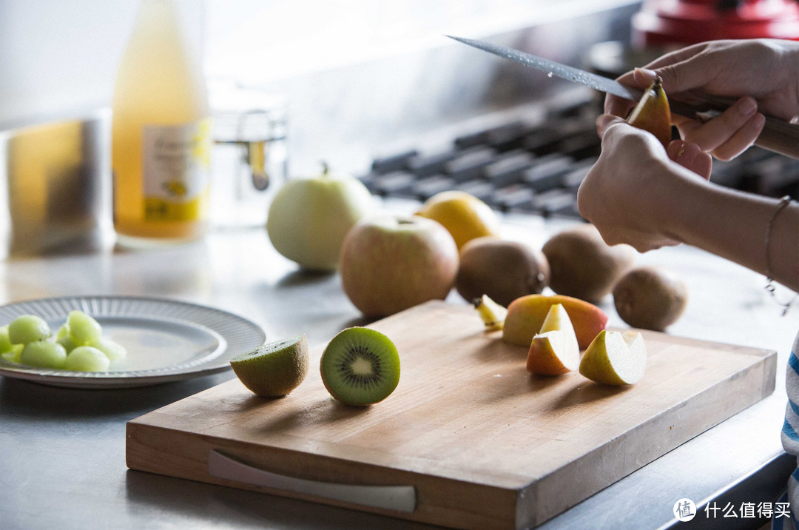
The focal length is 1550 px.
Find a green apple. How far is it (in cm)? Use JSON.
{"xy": [397, 263], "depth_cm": 111.3}
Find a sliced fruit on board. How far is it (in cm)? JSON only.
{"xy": [537, 313], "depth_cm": 101.5}
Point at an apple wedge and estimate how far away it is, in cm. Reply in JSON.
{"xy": [555, 346], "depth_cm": 95.1}
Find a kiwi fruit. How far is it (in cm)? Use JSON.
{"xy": [500, 270], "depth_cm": 113.2}
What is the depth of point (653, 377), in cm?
95.2
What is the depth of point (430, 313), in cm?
107.6
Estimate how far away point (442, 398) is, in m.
0.910
